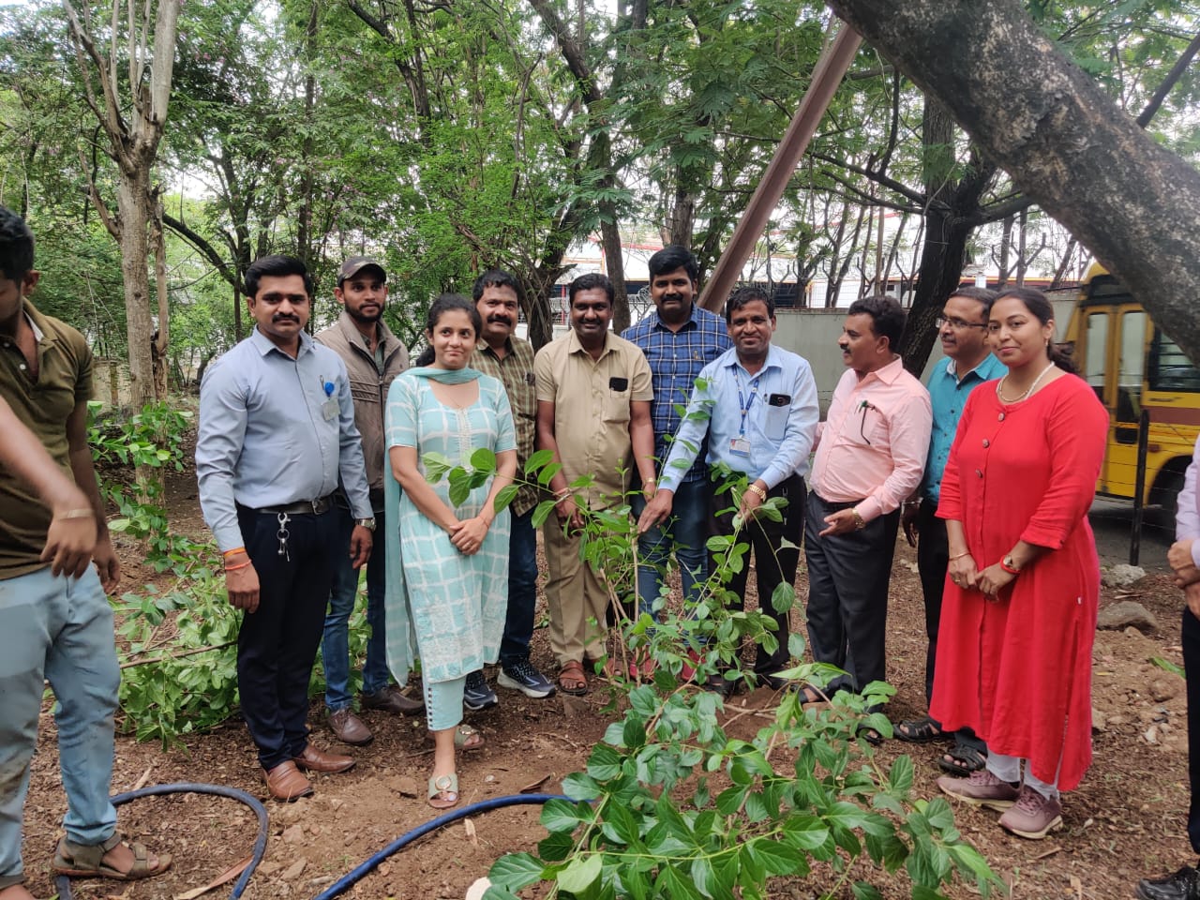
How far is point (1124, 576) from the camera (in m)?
5.621
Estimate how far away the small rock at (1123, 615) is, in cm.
457.0
